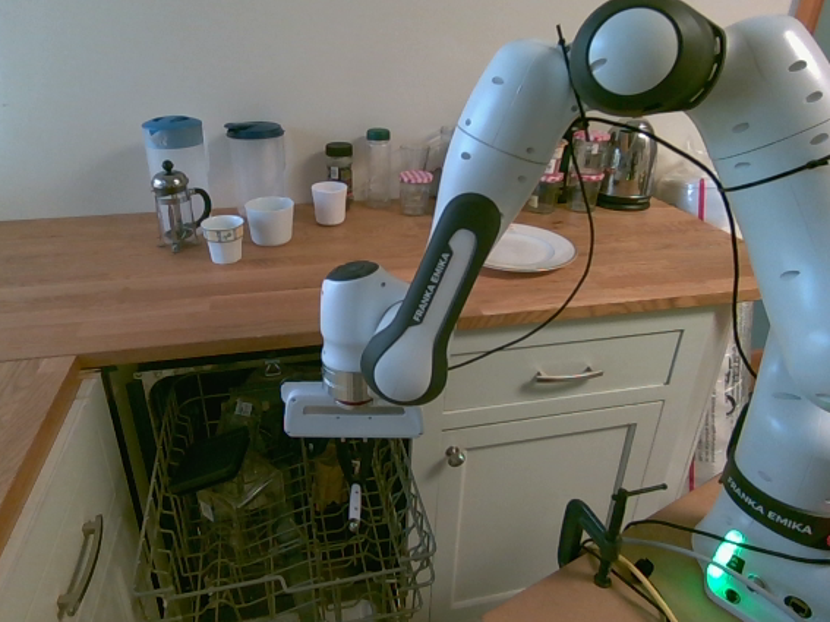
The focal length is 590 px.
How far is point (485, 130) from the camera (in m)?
0.61
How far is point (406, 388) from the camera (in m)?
0.65
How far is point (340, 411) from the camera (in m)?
0.82
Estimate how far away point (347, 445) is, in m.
0.85
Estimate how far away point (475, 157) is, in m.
0.62
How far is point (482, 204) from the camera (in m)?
0.61
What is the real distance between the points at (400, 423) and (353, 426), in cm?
6.6
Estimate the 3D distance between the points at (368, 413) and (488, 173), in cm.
38.4
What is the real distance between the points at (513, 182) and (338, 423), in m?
0.42
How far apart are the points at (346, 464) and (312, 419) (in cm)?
9.4
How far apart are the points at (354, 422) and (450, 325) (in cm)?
26.3
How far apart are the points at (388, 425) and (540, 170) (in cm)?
40.6
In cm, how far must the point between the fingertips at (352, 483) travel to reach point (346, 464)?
4.5
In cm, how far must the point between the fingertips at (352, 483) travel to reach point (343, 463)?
4.9
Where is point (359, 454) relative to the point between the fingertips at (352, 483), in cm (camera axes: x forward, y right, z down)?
-3.3, 1.1, -5.4
